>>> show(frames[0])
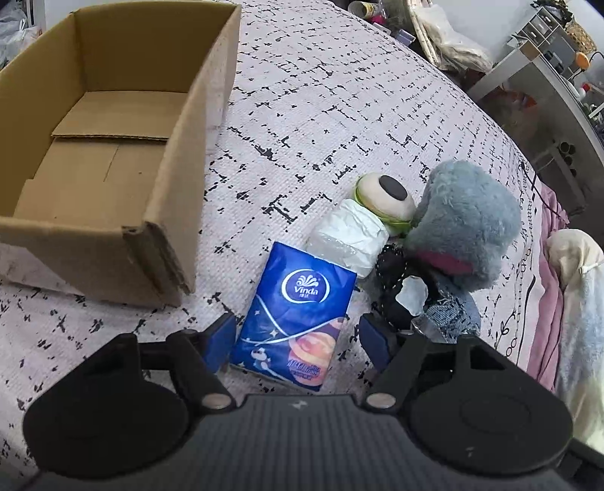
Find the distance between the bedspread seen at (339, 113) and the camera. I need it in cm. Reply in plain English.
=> Looks like 25.8 centimetres.
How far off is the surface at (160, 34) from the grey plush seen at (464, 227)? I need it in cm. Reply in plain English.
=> Around 25.6 centimetres, point to point.
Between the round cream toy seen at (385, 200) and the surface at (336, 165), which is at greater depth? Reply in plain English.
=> It's the surface at (336, 165).
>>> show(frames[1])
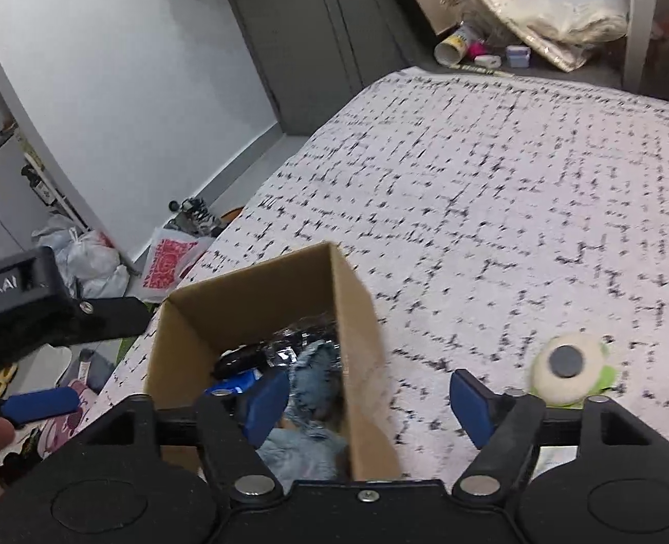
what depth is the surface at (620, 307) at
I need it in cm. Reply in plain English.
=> Its depth is about 24.0 centimetres.
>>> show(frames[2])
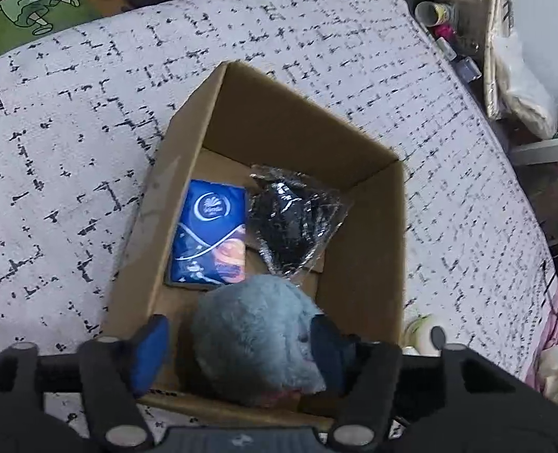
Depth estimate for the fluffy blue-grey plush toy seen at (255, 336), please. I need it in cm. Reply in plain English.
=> Roughly 18.5 centimetres.
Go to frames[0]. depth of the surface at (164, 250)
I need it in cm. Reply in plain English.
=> Approximately 8.0 centimetres.
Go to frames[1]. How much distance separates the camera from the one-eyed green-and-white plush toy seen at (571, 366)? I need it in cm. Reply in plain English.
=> Around 20.4 centimetres.
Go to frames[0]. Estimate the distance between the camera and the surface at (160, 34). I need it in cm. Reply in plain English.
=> 15.0 centimetres, roughly.
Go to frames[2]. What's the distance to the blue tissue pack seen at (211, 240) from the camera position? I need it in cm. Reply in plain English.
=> It's roughly 24.9 centimetres from the lens.
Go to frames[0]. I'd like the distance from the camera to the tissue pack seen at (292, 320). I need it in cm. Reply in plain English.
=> 13.6 centimetres from the camera.
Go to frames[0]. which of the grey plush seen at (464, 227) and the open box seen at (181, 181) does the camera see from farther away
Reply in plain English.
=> My answer is the grey plush.
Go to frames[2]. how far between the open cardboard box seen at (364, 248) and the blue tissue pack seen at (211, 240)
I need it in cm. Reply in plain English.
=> Best guess: 11.4 centimetres.
